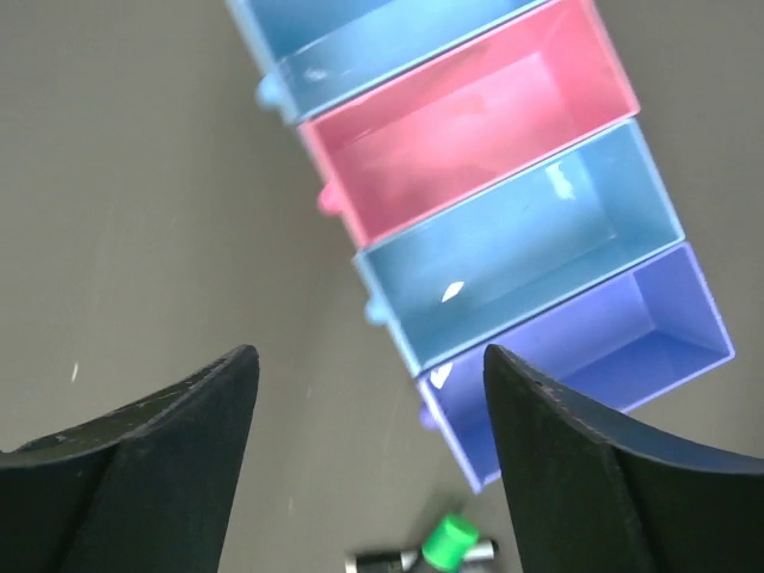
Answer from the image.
Prompt: Question for the scene: gripper goes 0.07 meters ahead in its facing direction — is the light blue plastic tray near (585, 215) still beyond it? (yes/no)
Response: yes

Prompt: Distance, please: fingertips to the pink rectangular plastic tray near (527, 90). Use m. Just the number.
Response: 0.244

Prompt: The light blue plastic tray near (585, 215), left of the hand or right of it?
Response: right

